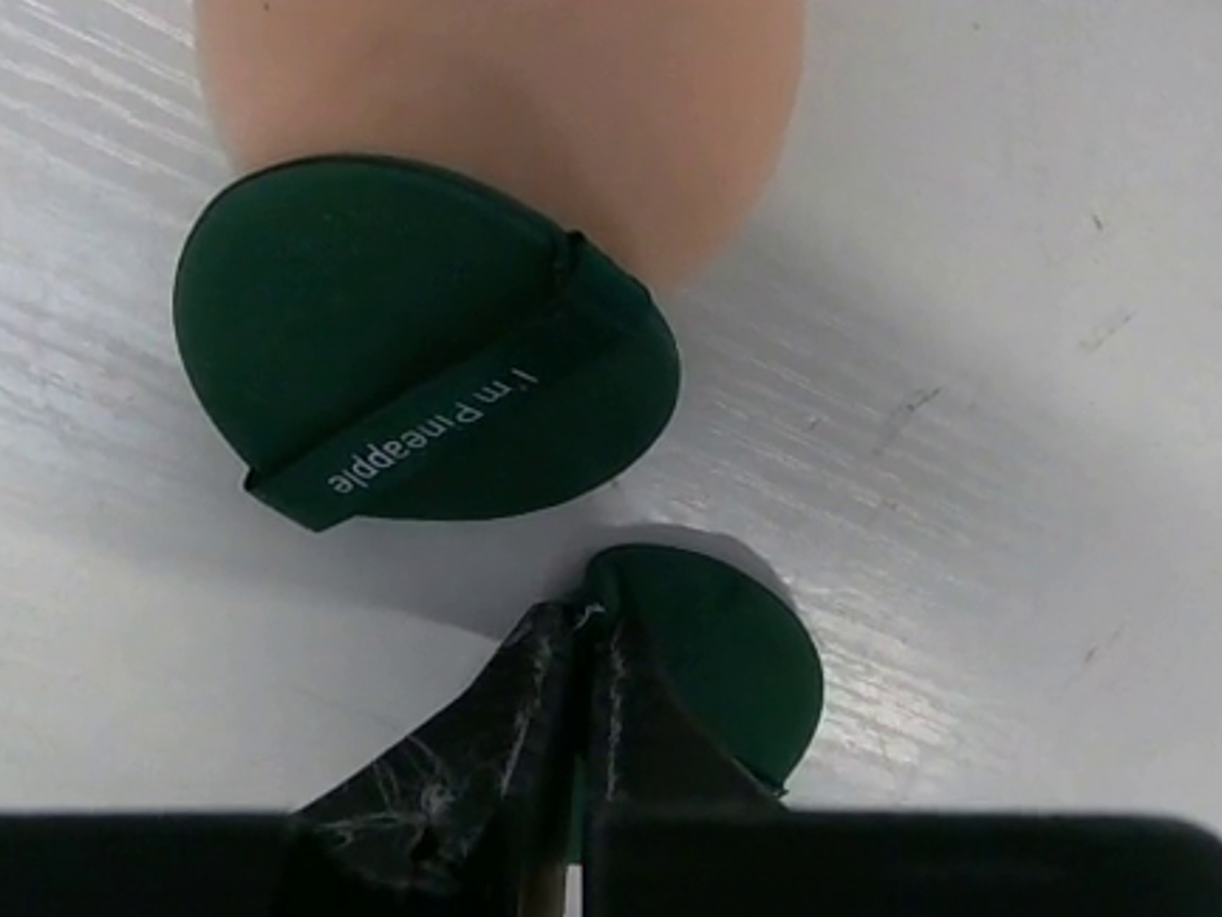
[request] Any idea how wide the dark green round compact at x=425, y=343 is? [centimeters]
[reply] 5.0 cm
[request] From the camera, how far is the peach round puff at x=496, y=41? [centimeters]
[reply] 10.6 cm
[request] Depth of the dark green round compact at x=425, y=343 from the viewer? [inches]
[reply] 4.2 in
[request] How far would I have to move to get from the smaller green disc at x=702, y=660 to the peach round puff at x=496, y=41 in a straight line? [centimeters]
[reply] 8.3 cm
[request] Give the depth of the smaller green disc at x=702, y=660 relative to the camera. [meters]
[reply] 0.152 m
